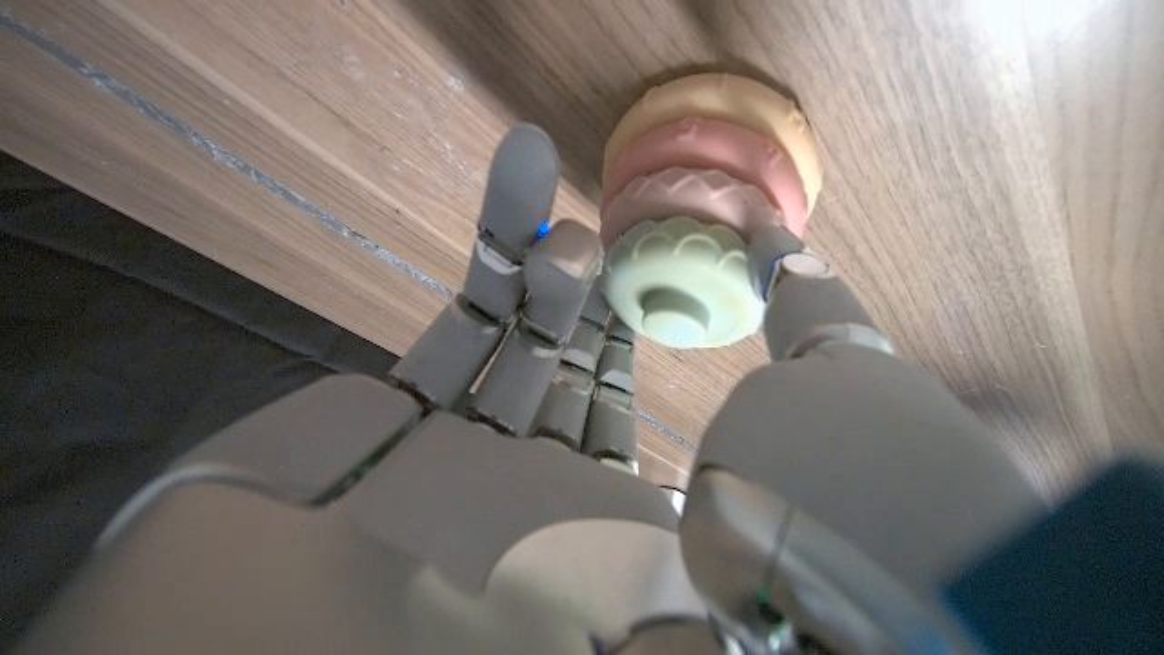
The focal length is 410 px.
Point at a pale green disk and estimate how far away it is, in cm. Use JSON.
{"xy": [684, 290], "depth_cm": 13.3}
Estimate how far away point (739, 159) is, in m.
0.14
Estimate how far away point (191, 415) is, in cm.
41.8
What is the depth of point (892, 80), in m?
0.14
